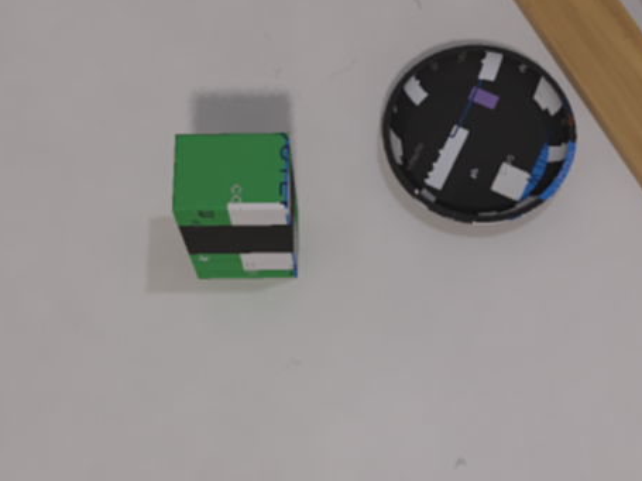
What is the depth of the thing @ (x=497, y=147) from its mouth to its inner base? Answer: Around 0.01 m.
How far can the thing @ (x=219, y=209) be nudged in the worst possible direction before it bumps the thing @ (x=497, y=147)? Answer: Around 0.03 m.
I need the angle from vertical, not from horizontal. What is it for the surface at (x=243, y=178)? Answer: Around 90 deg.
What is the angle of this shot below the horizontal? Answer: Around 71 deg.
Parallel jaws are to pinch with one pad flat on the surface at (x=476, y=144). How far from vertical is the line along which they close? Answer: Around 0 deg.
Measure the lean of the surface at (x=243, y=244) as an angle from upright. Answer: Around 0 deg.
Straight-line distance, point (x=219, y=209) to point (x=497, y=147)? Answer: Around 0.11 m.
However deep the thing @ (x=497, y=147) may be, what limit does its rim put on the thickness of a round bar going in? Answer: Around 0.06 m.
